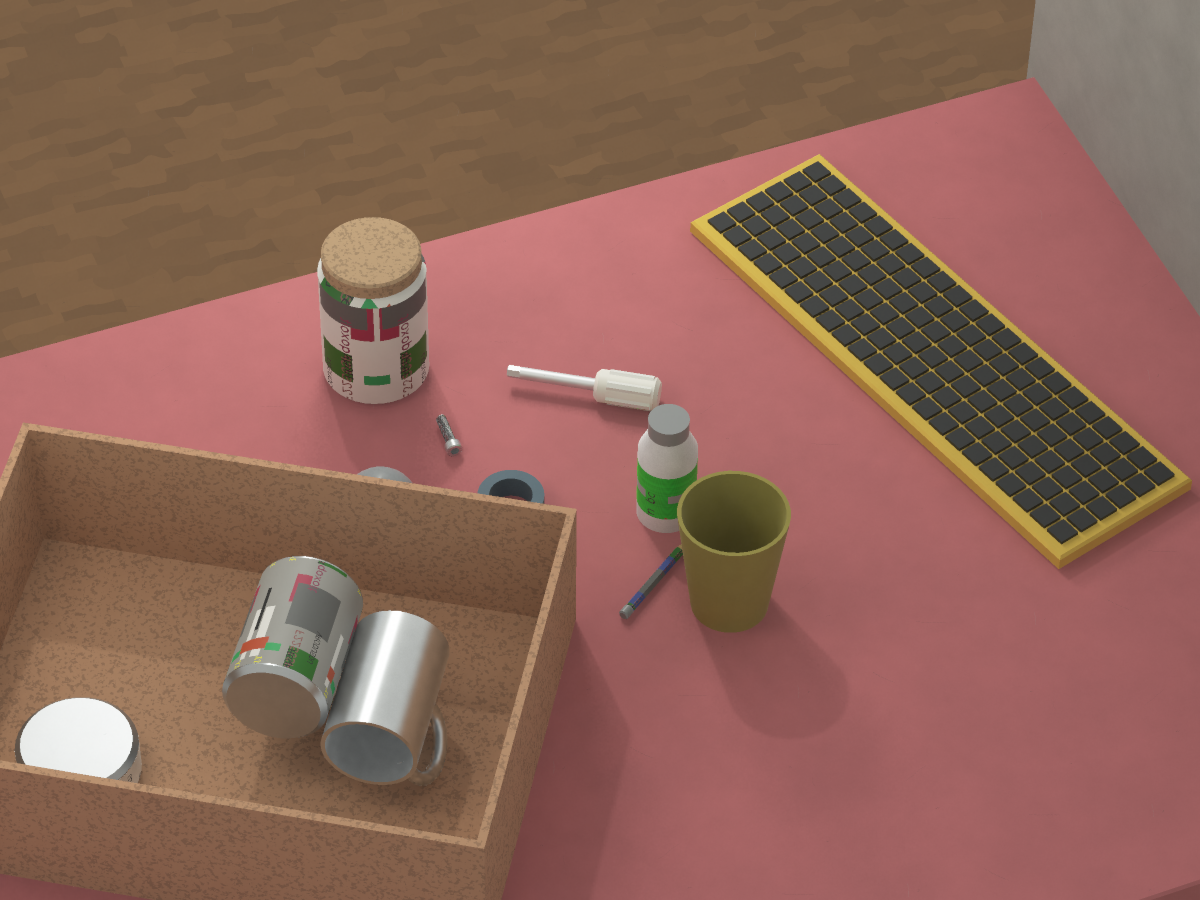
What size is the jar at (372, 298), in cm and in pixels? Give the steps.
Physical size ≈ 14.2 cm
Edge pixels: (369, 217), (378, 403)
Size in the image = √((378 − 369)² + (403 − 217)²) = 186 px
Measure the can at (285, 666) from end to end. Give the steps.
Physical size ≈ 12.7 cm
Edge pixels: (263, 734), (321, 560)
Size in the image = √((321 − 263)² + (734 − 560)²) = 183 px
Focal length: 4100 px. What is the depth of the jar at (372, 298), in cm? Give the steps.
Depth = focal length × physical size ÷ size in the image = 4100 × 14.2 ÷ 186 = 313.0 cm
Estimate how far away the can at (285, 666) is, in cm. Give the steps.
Depth = focal length × physical size ÷ size in the image = 4100 × 12.7 ÷ 183 = 284.5 cm
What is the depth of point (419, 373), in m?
3.074
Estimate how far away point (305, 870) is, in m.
2.710
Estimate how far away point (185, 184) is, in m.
4.342
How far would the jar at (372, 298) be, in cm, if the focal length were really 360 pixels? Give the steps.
Depth = focal length × physical size ÷ size in the image = 360 × 14.2 ÷ 186 = 27.5 cm
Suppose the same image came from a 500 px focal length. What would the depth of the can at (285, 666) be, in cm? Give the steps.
Depth = focal length × physical size ÷ size in the image = 500 × 12.7 ÷ 183 = 34.7 cm
